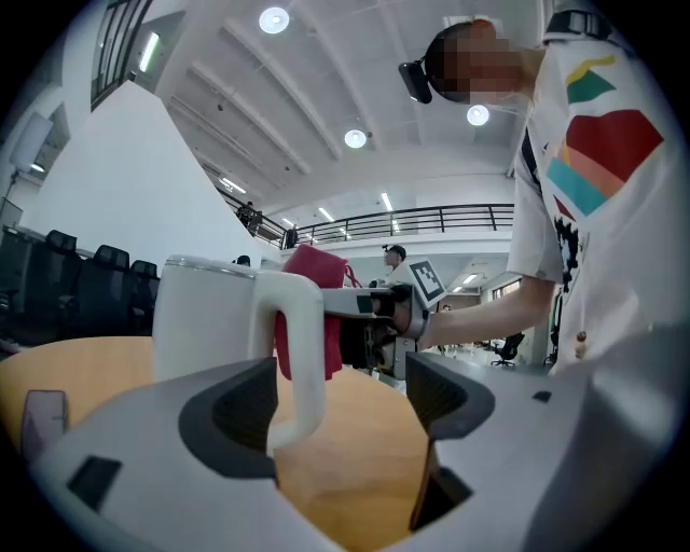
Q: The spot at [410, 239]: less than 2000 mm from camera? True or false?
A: False.
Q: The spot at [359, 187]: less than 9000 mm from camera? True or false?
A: True.
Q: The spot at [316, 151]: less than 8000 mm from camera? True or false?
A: True.
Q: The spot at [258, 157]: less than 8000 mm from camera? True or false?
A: True.
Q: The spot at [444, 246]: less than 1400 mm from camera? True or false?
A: False.
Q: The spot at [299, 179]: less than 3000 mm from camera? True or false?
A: False.
